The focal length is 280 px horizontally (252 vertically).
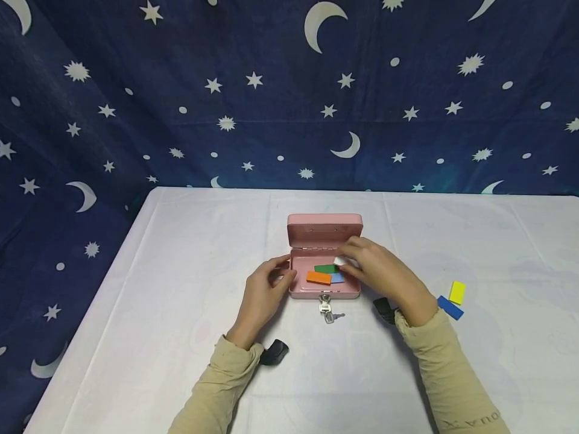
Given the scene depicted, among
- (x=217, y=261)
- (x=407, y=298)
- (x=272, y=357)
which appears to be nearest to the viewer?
(x=407, y=298)

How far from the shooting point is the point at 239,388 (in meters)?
0.400

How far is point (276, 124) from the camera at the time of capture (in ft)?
1.767

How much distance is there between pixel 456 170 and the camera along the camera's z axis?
60.3 centimetres

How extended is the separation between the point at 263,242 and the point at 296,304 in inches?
6.21

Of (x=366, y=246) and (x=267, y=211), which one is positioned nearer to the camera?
(x=366, y=246)

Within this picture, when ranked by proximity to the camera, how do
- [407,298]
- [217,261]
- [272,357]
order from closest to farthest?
[407,298]
[272,357]
[217,261]

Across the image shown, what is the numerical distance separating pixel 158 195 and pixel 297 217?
398 millimetres

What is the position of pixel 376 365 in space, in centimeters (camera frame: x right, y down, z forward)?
(13.5, 25.7, 43.5)

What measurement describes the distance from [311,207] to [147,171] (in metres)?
0.409

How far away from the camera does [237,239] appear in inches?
23.45

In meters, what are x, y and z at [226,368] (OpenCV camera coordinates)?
(-0.084, 0.226, 0.379)

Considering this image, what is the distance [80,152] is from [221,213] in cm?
28.8

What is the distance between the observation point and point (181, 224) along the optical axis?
2.051ft

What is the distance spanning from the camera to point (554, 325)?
0.459m

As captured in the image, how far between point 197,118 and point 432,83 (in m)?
0.418

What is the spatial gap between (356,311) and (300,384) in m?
0.154

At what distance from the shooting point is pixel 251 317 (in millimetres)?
419

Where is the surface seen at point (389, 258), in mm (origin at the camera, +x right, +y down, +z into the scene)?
(145, 67, 408)

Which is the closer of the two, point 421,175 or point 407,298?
point 407,298

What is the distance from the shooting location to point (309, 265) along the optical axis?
0.541 meters

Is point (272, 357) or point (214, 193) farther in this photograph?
point (214, 193)

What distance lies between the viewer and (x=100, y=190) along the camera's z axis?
587mm
